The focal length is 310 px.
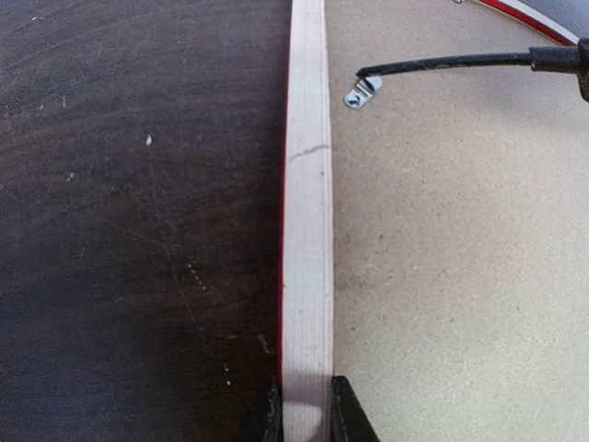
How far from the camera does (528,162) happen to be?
12.5cm

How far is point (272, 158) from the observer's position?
0.118m

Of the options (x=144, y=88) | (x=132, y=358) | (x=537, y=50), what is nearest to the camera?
(x=537, y=50)

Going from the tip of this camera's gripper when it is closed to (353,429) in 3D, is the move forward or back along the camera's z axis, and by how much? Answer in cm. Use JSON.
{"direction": "back", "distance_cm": 3.0}

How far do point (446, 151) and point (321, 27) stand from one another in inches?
3.08

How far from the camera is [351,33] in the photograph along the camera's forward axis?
12.5 cm

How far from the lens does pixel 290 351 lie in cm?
8.9

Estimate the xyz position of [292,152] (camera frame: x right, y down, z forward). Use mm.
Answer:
(-3, -27, 103)

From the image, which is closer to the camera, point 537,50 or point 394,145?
point 537,50

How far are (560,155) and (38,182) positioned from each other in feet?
0.878

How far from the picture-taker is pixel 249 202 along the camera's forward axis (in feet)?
0.373

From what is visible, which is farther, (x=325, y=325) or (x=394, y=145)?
(x=394, y=145)

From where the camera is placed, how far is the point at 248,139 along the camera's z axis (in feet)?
0.389

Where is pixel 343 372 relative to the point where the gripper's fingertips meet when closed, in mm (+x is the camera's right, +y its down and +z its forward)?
(13, -5, 4)

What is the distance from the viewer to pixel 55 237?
10.0cm

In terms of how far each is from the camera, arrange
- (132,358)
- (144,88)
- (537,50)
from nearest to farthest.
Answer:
(537,50), (132,358), (144,88)

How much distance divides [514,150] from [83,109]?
0.679ft

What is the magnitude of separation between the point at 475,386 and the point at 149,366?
127mm

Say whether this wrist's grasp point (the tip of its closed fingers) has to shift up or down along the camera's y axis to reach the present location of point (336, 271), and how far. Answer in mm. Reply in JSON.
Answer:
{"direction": "up", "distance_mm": 39}

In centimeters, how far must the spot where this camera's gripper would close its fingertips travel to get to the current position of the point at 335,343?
1.9

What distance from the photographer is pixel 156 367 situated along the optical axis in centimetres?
9.7

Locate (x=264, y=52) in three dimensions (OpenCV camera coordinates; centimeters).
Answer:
(-1.8, -8.3, 12.8)

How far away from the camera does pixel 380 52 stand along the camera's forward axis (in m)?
0.124

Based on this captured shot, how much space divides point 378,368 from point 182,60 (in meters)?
0.153

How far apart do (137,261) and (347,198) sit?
80 millimetres

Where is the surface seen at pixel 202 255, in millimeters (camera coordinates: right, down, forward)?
(-36, 9, 108)
